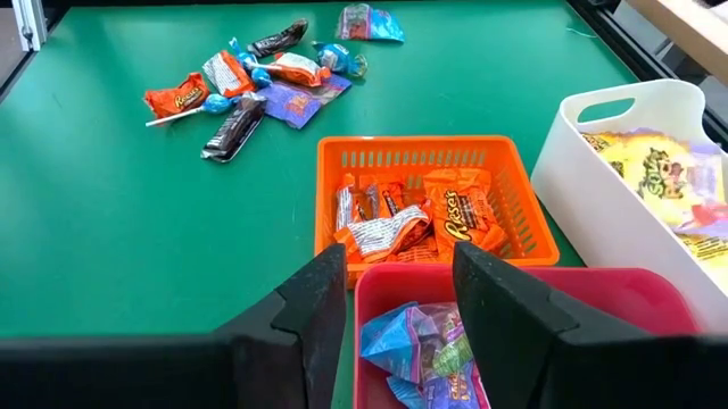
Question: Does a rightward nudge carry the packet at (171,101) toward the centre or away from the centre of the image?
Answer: toward the centre

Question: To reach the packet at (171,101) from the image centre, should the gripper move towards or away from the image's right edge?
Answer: away from

